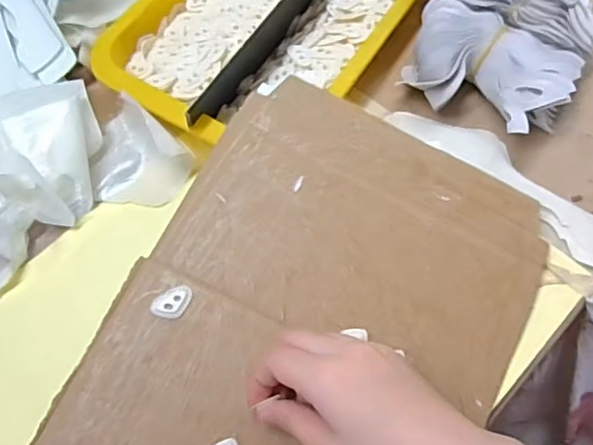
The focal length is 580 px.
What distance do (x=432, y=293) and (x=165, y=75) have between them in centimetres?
27.6

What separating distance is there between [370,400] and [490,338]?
13.9 centimetres

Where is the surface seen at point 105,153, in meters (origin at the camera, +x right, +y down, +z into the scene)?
(-0.150, -0.054, 0.466)

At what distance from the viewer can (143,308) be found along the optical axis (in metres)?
0.360

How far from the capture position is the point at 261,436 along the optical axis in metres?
0.347

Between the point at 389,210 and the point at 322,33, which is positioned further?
the point at 322,33

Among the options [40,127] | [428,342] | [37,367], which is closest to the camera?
[428,342]

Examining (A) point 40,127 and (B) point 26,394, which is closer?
(B) point 26,394

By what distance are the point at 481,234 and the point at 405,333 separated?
0.088m

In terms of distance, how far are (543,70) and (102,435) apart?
389mm

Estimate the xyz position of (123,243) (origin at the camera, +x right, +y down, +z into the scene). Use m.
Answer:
(-0.130, 0.017, 0.445)

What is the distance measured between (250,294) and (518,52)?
10.58 inches

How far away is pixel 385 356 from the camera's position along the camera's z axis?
305 millimetres

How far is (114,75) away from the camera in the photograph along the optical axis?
0.456m

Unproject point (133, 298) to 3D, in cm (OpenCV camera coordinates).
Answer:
(-10.0, 4.7, 36.1)

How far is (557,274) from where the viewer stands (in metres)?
0.404

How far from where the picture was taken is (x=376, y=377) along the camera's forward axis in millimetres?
285

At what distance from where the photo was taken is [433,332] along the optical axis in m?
0.376

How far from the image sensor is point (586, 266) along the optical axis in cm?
40.8

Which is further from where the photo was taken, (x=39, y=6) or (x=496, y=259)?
(x=39, y=6)

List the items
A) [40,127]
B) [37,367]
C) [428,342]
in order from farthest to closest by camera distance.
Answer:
1. [40,127]
2. [37,367]
3. [428,342]

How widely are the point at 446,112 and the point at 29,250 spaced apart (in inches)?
13.30

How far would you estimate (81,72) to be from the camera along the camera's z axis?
1.621 ft
